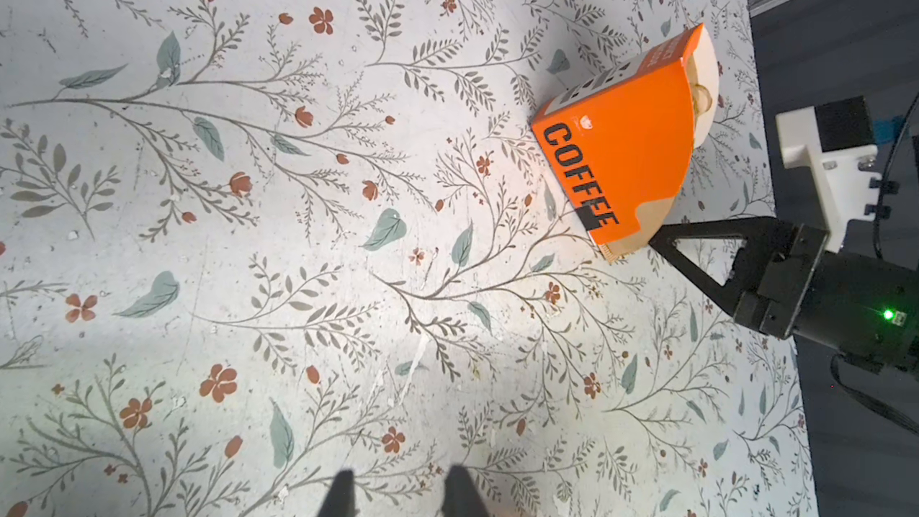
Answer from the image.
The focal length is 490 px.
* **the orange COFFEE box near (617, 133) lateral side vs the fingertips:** right
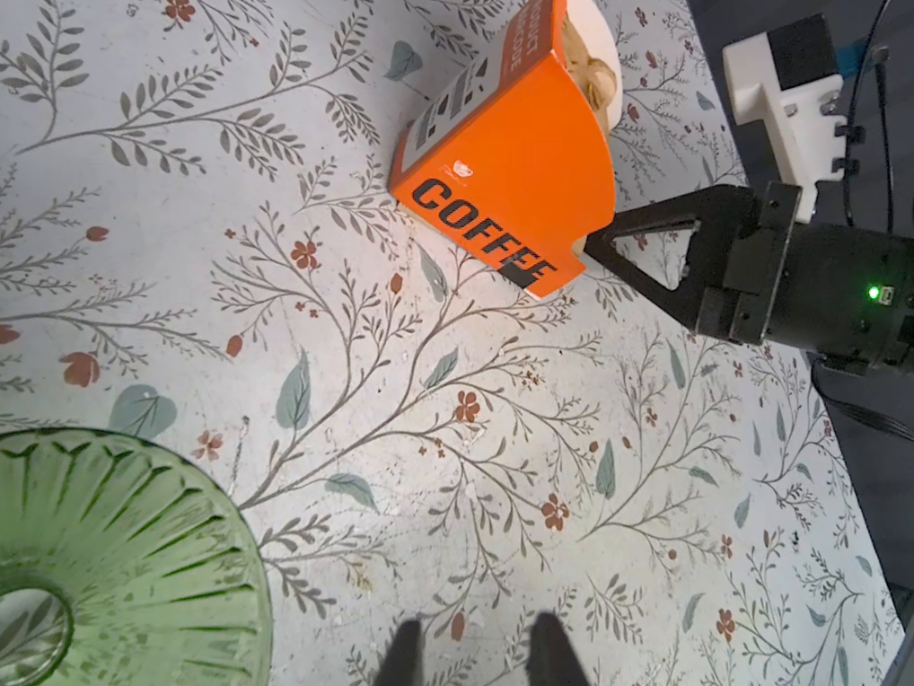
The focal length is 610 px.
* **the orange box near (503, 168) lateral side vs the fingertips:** right
